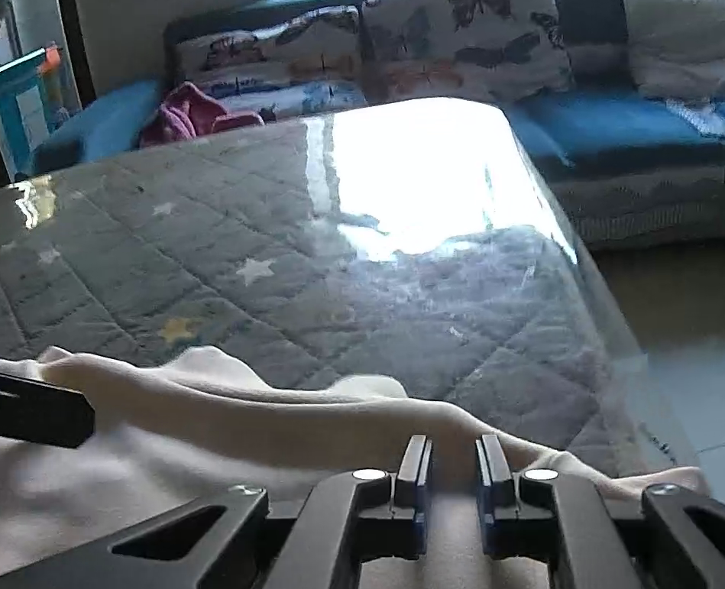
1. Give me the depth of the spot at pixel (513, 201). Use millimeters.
347mm.
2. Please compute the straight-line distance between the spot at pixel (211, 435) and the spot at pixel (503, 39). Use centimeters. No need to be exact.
175cm.
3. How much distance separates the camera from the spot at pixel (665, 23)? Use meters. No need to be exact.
1.58m.
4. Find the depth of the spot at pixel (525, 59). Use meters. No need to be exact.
1.64m.
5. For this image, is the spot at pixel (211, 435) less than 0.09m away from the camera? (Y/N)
N.
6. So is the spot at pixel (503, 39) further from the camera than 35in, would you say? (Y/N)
Y.
